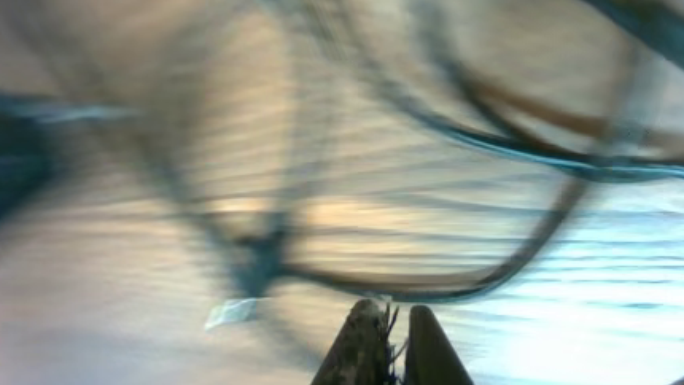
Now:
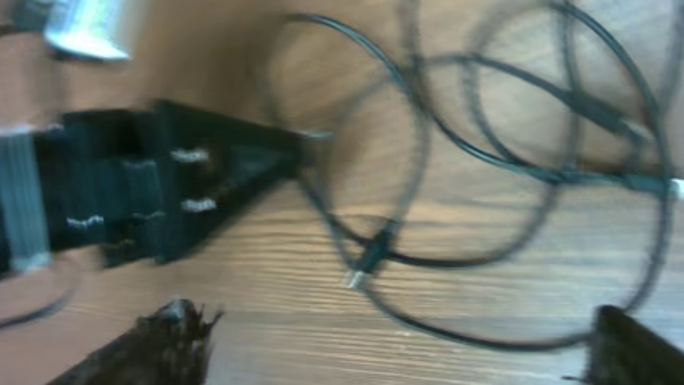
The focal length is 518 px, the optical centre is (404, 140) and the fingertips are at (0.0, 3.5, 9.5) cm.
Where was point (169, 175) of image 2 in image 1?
out of view
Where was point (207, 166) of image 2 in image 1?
out of view
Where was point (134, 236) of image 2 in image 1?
out of view
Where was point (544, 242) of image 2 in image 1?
[559, 268]
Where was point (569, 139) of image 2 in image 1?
[623, 94]
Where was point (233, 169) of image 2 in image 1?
out of view
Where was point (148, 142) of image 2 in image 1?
out of view
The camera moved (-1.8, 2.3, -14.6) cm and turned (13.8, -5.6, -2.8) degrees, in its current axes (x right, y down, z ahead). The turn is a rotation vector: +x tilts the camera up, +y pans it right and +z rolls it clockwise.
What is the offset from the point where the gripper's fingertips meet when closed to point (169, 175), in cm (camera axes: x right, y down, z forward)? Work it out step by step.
Match in image 1: out of view, so can't triangulate
Depth by eye: about 20.7 cm
Right of the camera = (x - centre x) * depth / focal length = (169 - 404) * 20.7 / 518 = -9.4 cm
Down from the camera = (y - centre y) * depth / focal length = (175 - 140) * 20.7 / 518 = 1.4 cm
Offset = (right, down, depth) - fingertips = (-9.4, 1.4, 20.7) - (0.0, 3.5, 9.5) = (-9.4, -2.1, 11.2) cm
If I closed now, would that point be between the fingertips? no
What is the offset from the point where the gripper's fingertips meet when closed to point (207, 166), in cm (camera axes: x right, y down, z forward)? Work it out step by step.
Match in image 1: out of view, so can't triangulate
Depth by eye: about 22.5 cm
Right of the camera = (x - centre x) * depth / focal length = (207 - 404) * 22.5 / 518 = -8.6 cm
Down from the camera = (y - centre y) * depth / focal length = (166 - 140) * 22.5 / 518 = 1.1 cm
Offset = (right, down, depth) - fingertips = (-8.6, 1.1, 22.5) - (0.0, 3.5, 9.5) = (-8.6, -2.4, 13.0) cm
If I closed now, would that point be between the fingertips? no
